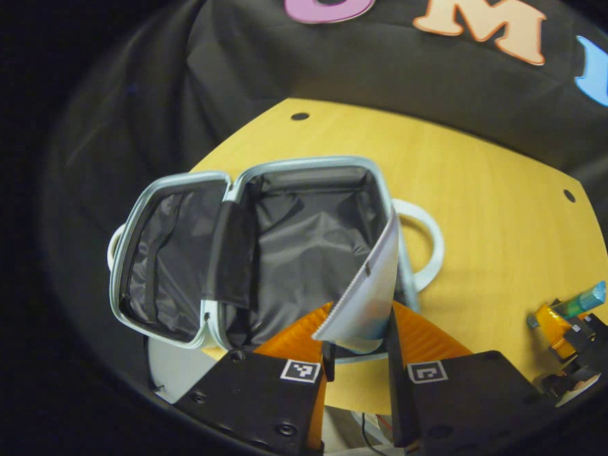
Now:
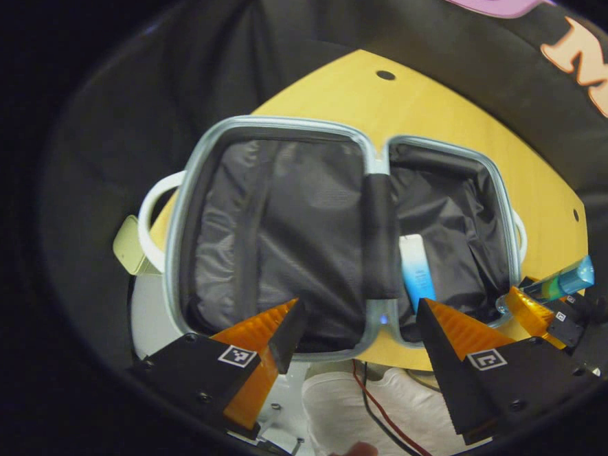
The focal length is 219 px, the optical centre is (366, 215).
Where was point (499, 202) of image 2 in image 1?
[383, 201]
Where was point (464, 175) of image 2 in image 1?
[353, 185]
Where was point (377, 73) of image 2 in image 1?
[292, 116]
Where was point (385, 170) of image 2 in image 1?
[233, 197]
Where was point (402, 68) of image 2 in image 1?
[323, 104]
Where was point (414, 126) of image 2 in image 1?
[312, 154]
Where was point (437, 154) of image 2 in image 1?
[304, 171]
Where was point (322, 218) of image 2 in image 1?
[194, 243]
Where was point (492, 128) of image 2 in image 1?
[421, 132]
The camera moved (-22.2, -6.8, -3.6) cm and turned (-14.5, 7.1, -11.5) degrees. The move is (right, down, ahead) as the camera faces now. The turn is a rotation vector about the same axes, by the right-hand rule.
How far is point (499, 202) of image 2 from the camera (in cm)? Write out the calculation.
Same point in image 1: (383, 201)
Lens distortion: too large to triangulate
Depth ≈ 31.6 cm
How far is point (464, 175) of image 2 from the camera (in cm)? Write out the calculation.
Same point in image 1: (353, 185)
Lens distortion: too large to triangulate
Depth ≈ 36.0 cm
